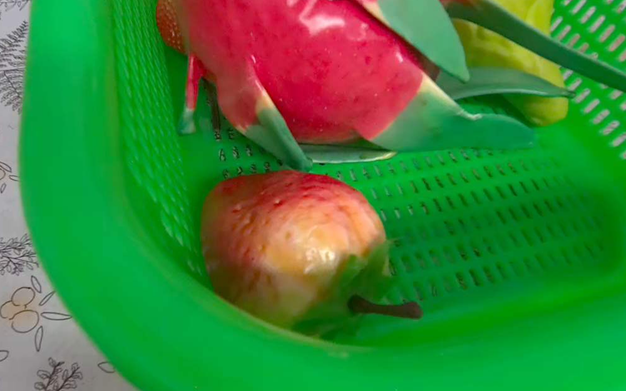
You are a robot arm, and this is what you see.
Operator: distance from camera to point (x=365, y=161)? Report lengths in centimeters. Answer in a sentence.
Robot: In this image, the depth of point (x=365, y=161) is roughly 21 centimeters.
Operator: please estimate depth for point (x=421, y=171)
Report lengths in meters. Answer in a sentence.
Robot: Point (x=421, y=171) appears at a camera distance of 0.21 meters.
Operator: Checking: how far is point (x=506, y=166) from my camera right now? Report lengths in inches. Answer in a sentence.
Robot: Looking through the camera, point (x=506, y=166) is about 9 inches away.
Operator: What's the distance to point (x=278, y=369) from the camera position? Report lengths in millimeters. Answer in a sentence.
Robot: The estimated depth of point (x=278, y=369) from the camera is 61 millimeters.
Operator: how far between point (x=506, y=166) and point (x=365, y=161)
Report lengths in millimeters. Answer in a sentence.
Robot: Point (x=365, y=161) lies at a distance from point (x=506, y=166) of about 71 millimeters.
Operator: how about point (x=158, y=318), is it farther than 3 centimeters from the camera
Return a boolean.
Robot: True
